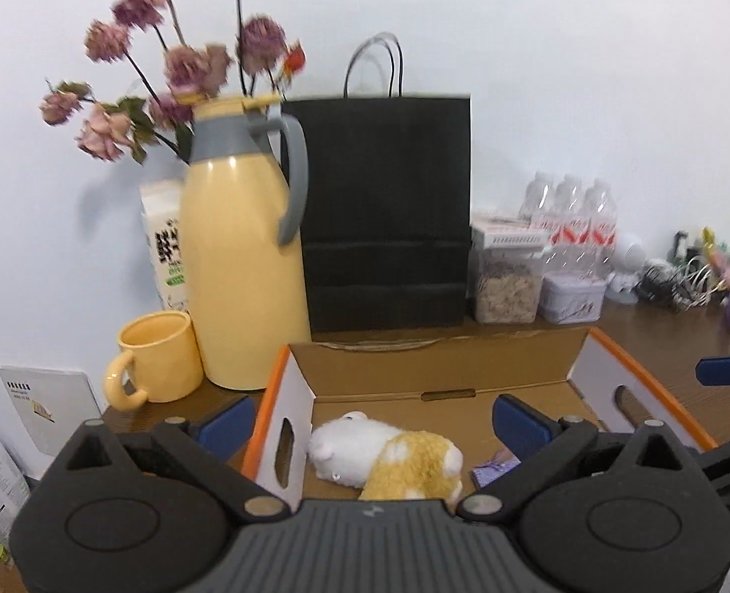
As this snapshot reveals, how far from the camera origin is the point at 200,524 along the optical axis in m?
0.05

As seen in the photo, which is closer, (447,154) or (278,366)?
(278,366)

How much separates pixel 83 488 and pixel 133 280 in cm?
69.5

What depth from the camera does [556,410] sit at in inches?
13.32

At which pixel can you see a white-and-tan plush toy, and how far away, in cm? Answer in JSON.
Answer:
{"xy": [387, 454], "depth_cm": 23.5}

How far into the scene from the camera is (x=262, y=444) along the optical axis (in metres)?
0.23

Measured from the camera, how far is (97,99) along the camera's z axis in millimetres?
491

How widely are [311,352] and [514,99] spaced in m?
0.53

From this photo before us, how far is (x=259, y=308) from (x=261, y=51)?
28.8 centimetres

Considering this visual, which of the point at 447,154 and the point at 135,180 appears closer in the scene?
the point at 447,154

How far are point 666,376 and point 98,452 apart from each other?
55.6 centimetres

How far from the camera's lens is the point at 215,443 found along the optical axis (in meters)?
0.11

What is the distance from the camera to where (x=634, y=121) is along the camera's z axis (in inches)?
21.16

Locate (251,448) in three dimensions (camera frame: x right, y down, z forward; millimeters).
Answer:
(-74, 98, 220)

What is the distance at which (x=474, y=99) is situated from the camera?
0.54 m

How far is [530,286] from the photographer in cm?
51.1

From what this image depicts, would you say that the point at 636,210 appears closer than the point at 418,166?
No

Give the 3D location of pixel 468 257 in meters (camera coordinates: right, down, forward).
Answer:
(0.146, -0.056, 0.512)
